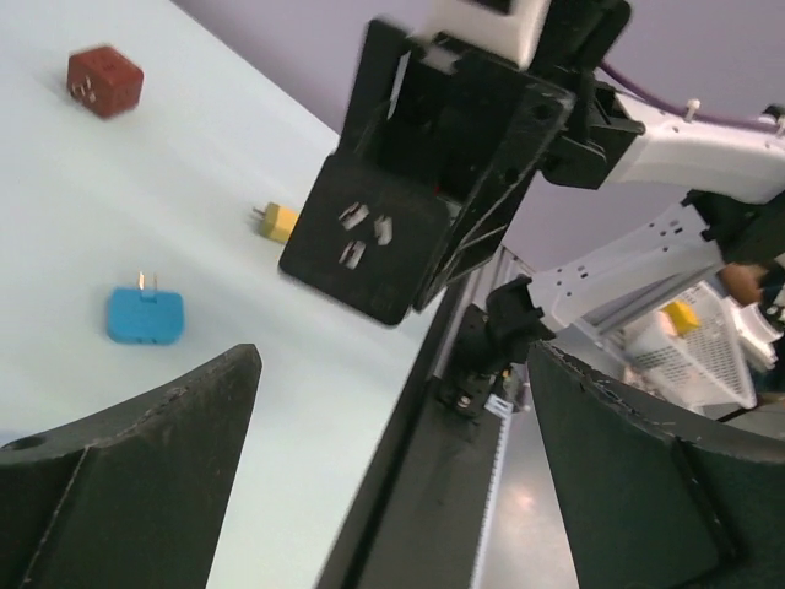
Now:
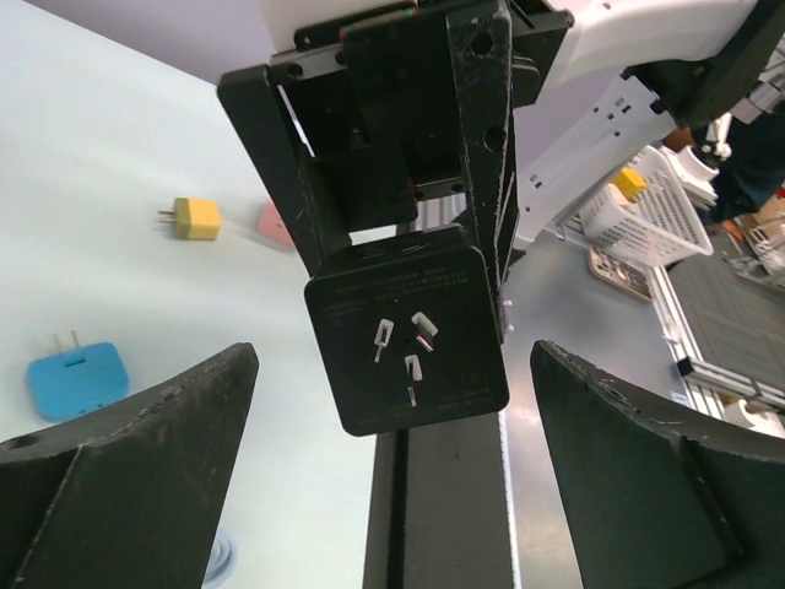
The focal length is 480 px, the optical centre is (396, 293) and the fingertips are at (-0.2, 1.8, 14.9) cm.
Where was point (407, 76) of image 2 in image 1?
[486, 105]
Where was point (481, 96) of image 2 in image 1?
[519, 144]
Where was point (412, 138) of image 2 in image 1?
[460, 153]
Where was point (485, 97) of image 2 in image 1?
[521, 147]
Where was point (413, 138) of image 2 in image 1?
[461, 155]
